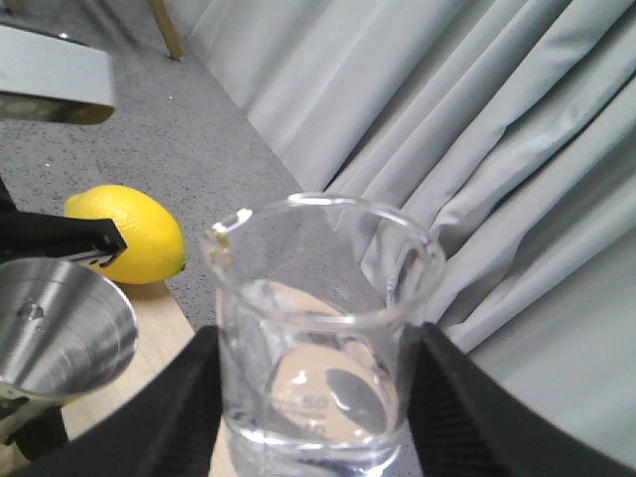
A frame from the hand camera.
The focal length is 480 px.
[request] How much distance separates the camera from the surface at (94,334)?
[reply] Roughly 15.6 cm.
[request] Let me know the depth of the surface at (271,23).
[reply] Roughly 73.5 cm.
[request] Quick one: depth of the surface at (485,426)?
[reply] Roughly 7.3 cm.
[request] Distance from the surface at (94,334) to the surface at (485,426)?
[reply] Roughly 12.7 cm.
